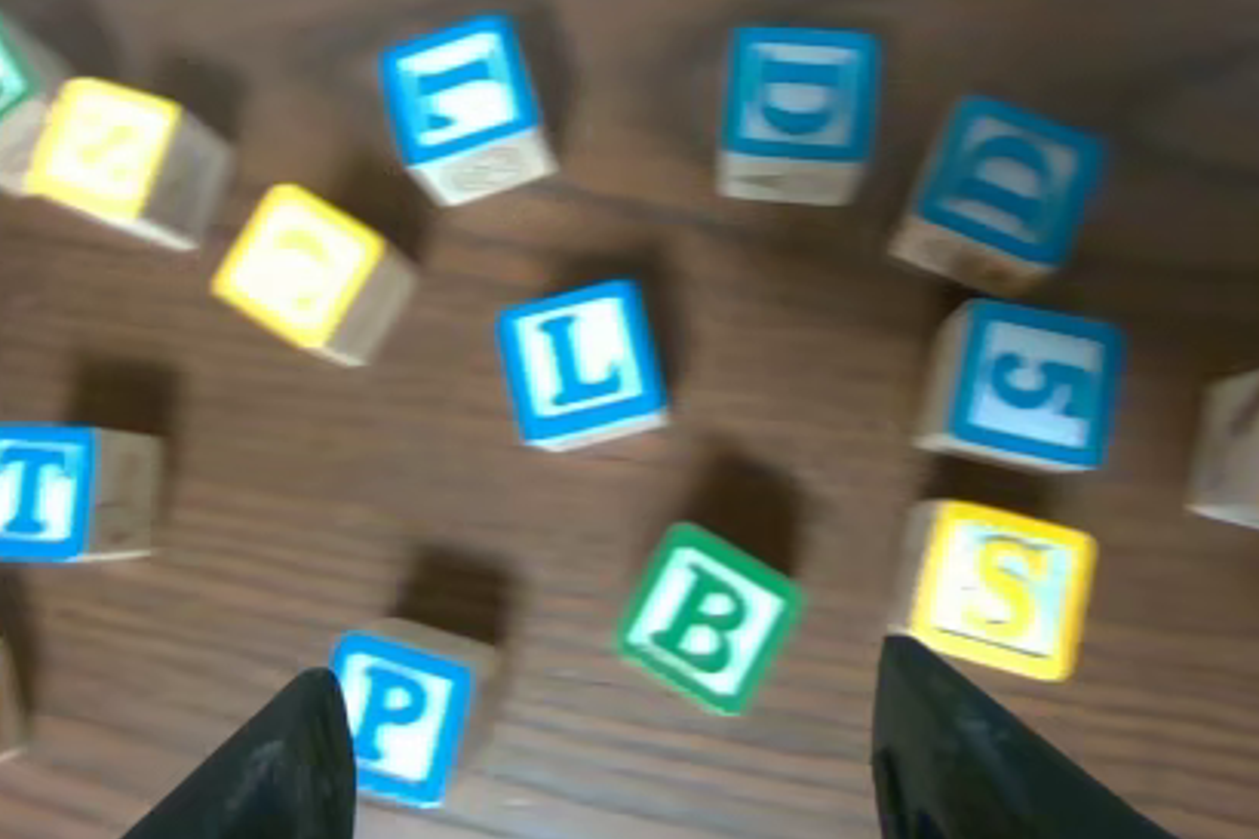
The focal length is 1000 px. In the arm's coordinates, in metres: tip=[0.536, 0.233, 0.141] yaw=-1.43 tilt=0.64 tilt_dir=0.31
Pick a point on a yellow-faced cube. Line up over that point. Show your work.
Yellow-faced cube: at (999, 567)
Going straight down, the gripper lands at: (654, 661)
Error right in the image ≈ 0.069 m
Error up in the image ≈ 0.019 m
Image right, in the arm's axes = (cos(yaw), sin(yaw)) = (cos(-1.43), sin(-1.43)) = (0.140, -0.990)
Image up, in the arm's axes = (-sin(yaw), cos(yaw)) = (0.990, 0.140)
Move = error right × image right + error up × image up = 0.069 × (0.140, -0.990) + 0.019 × (0.990, 0.140) = (0.028, -0.066) m
Target = tip + move = (0.536, 0.233) + (0.028, -0.066) = (0.564, 0.167) m
Distance to move = √(0.028² + (-0.066)²) = 0.072 m
Lined up before moving (within 0.02 m)? 0.072 ≥ 0.02, so no
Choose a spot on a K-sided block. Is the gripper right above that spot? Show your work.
K-sided block: at (1011, 173)
Going straight down, the gripper lands at: (654, 661)
Error right in the image ≈ 0.076 m
Error up in the image ≈ 0.100 m
Image right, in the arm's axes = (cos(yaw), sin(yaw)) = (cos(-1.43), sin(-1.43)) = (0.140, -0.990)
Image up, in the arm's axes = (-sin(yaw), cos(yaw)) = (0.990, 0.140)
Move = error right × image right + error up × image up = 0.076 × (0.140, -0.990) + 0.100 × (0.990, 0.140) = (0.110, -0.061) m
Target = tip + move = (0.536, 0.233) + (0.110, -0.061) = (0.646, 0.172) m
Distance to move = √(0.110² + (-0.061)²) = 0.126 m
Lined up (within 0.02 m)? 0.126 ≥ 0.02, so no
